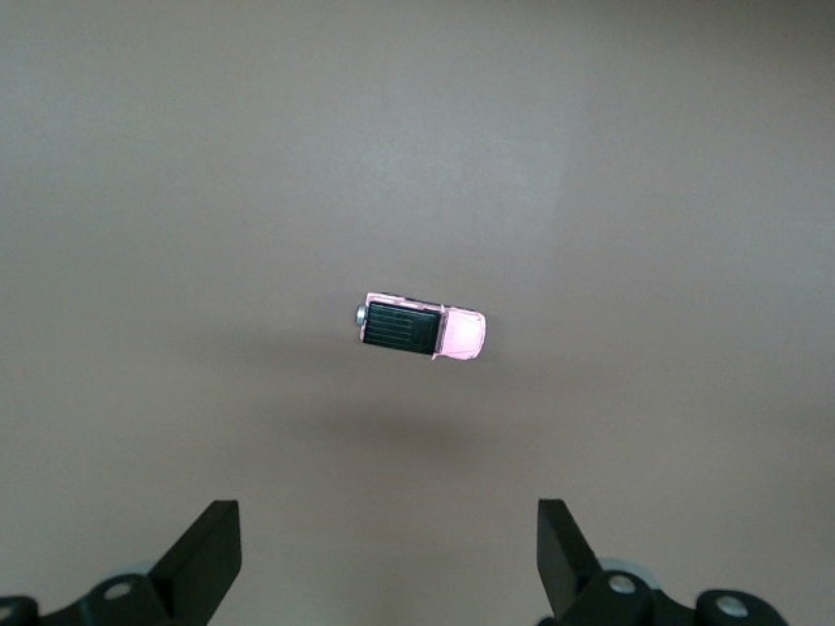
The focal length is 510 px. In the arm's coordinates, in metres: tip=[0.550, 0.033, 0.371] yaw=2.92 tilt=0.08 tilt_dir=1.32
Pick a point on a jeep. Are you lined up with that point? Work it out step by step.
Jeep: pixel (424, 330)
Where the gripper would land: (412, 325)
Offset right in the image: about 0.012 m
Offset up in the image: about -0.005 m
Image right, in the arm's axes = (cos(yaw), sin(yaw)) = (cos(2.92), sin(2.92)) = (-0.976, 0.220)
Image up, in the arm's axes = (-sin(yaw), cos(yaw)) = (-0.220, -0.976)
Move = offset right * image right + offset up * image up = 0.012 * (-0.976, 0.220) + (-0.005) * (-0.220, -0.976) = (-0.011, 0.008) m
Target = tip + move = (0.550, 0.033) + (-0.011, 0.008) = (0.539, 0.041) m
Length of the move = sqrt((-0.011)^2 + 0.008^2) = 0.014 m
Lined up (within 0.02 m)? 0.014 < 0.02, so yes
